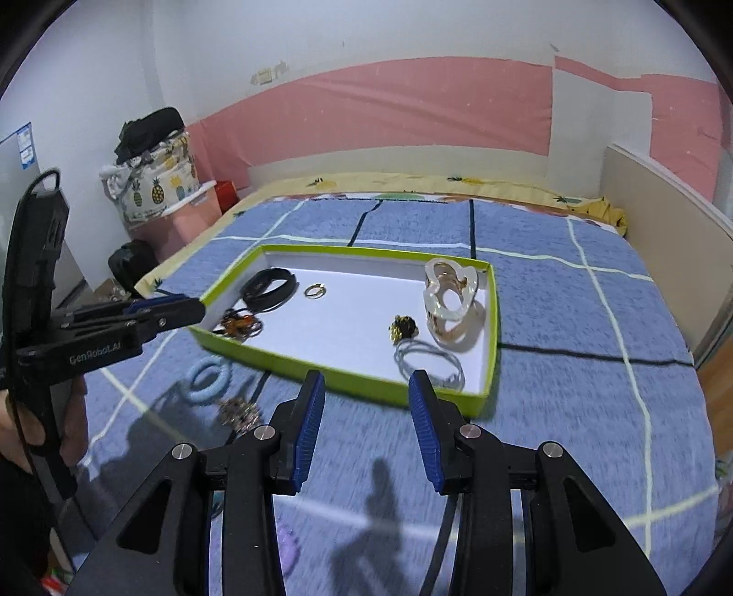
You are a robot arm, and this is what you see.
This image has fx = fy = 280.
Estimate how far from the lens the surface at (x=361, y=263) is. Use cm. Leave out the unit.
30.9

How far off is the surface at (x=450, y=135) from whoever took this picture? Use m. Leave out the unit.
1.105

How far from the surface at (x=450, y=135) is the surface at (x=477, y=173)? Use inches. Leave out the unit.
8.9

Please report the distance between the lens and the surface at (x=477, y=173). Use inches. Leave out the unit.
46.6

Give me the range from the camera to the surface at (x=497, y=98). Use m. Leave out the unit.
0.893

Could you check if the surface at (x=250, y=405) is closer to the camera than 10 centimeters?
No

